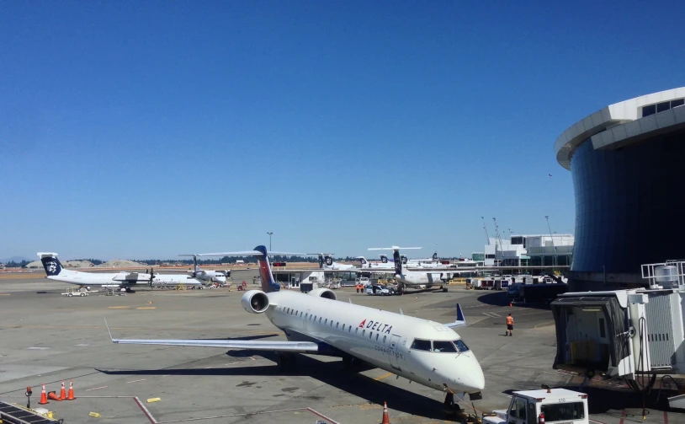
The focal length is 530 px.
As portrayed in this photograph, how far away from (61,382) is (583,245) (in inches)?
1845

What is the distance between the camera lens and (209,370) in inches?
960

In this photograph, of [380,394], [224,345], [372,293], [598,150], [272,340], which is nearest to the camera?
[380,394]

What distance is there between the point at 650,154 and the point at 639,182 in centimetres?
248

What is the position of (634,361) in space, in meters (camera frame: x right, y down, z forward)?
(8.79, 4.48, 16.06)

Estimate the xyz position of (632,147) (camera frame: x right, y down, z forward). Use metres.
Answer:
(24.30, -5.36, 44.78)

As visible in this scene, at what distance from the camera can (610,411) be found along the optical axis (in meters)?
16.5

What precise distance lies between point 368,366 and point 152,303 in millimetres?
48864

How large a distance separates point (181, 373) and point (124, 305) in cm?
4381

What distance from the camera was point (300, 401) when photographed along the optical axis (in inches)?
728

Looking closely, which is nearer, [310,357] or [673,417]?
[673,417]

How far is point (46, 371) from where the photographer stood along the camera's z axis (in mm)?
25016

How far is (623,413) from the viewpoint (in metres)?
16.2

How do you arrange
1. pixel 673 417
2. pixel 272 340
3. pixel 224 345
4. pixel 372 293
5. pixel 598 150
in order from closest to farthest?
pixel 673 417, pixel 224 345, pixel 272 340, pixel 598 150, pixel 372 293

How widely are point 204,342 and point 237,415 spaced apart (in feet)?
23.2

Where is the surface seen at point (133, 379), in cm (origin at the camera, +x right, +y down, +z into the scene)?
(-886, 709, 2262)

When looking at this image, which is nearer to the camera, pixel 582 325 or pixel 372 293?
pixel 582 325

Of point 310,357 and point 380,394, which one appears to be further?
point 310,357

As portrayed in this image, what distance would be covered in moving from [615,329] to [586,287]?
37589 millimetres

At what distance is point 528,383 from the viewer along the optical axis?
68.0 ft

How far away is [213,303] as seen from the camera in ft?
213

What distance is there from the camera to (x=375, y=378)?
72.0 ft

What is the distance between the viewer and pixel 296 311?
26281mm
